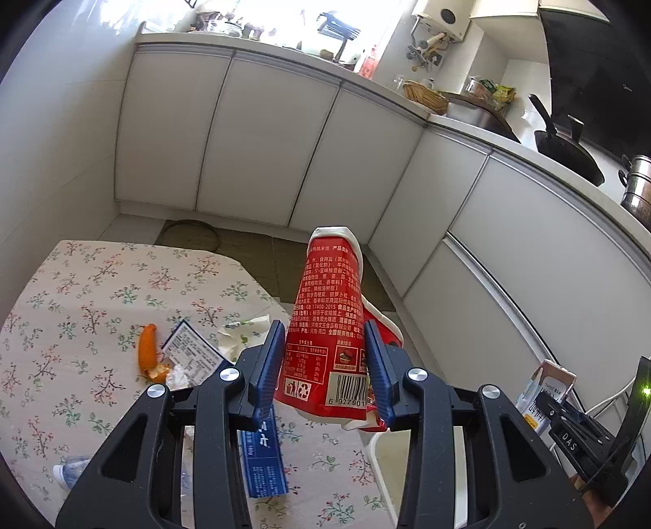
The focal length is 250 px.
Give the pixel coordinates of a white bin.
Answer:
(387, 460)

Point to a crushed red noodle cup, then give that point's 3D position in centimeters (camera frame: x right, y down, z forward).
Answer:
(325, 337), at (0.0, 3.0, 10.2)

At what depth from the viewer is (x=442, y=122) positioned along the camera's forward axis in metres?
0.78

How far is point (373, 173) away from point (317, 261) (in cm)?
96.9

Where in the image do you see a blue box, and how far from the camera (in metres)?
[262,464], 0.184 metres

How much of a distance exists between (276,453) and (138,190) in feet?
3.43

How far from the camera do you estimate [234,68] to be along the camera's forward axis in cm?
61.1

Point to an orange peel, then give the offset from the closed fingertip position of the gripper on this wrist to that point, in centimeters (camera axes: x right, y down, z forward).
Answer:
[147,354], offset (-23.1, 7.9, 12.0)

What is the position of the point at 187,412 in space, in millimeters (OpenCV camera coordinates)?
(-43, 45, 60)

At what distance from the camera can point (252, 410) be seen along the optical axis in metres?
0.06

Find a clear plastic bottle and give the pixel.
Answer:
(68, 476)

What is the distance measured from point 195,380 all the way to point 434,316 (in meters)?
0.73

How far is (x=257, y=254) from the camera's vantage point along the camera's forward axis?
3.233 feet

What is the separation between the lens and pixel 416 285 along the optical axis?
2.855 ft

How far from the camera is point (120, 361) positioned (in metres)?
0.24

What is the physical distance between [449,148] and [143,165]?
1160mm

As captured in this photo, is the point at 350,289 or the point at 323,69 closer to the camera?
the point at 350,289

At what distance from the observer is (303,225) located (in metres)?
1.08

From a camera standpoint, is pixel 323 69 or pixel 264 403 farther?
pixel 323 69

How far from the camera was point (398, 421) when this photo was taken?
6.1cm

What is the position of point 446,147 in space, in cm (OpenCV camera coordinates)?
(45.1, -43.8, 78.0)

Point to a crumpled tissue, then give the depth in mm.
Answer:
(240, 337), 323 mm
